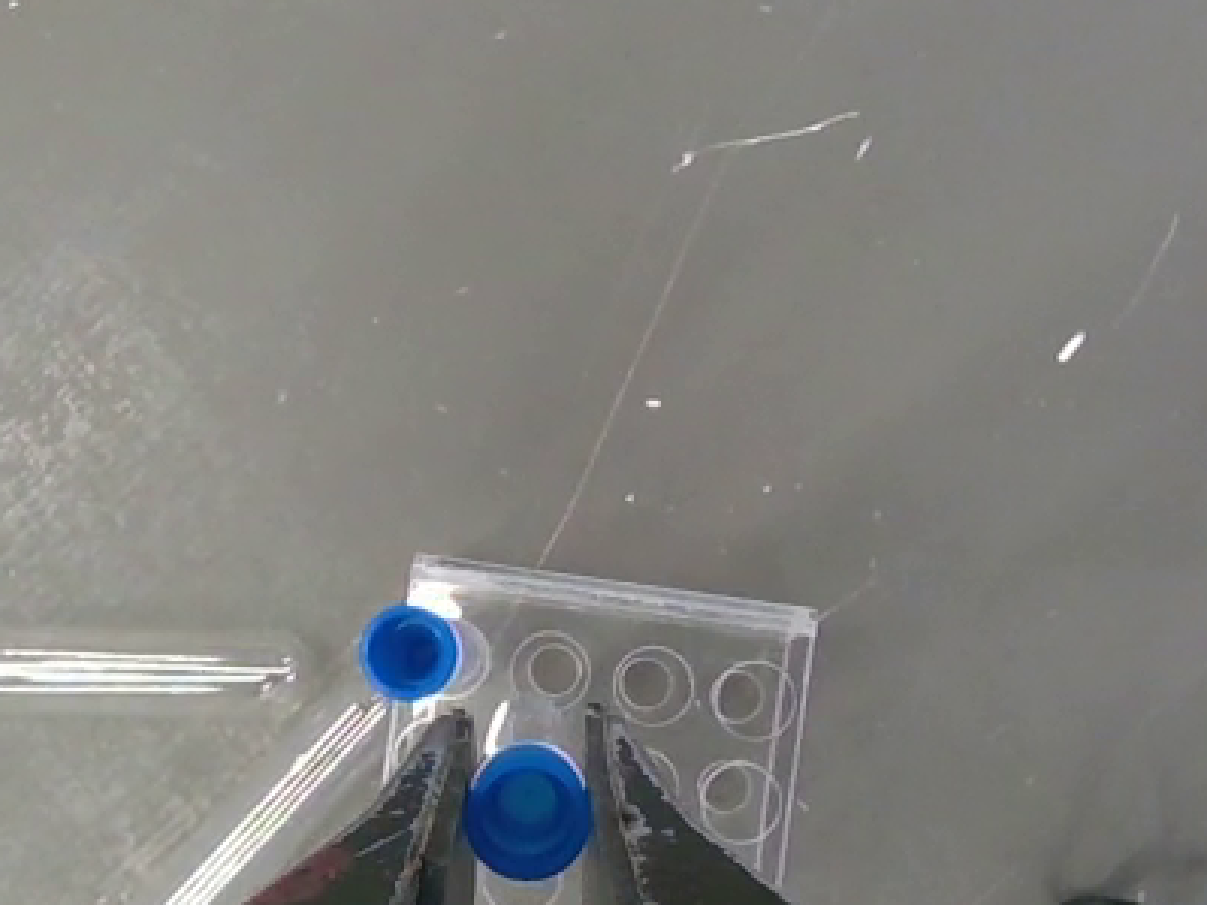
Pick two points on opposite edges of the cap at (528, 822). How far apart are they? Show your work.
Real size ≈ 1.4 cm
Edge pixels: (528, 743), (528, 879)
Size in the image = 879 - 743 = 136 px
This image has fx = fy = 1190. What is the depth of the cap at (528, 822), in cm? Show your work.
Depth = focal length * real size / size in the image = 1190 * 1.4 / 136 = 12.2 cm
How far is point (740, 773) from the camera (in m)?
0.243
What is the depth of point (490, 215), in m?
0.255
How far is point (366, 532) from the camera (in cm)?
25.2
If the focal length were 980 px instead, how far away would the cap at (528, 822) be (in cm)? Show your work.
Depth = focal length * real size / size in the image = 980 * 1.4 / 136 = 10.1 cm
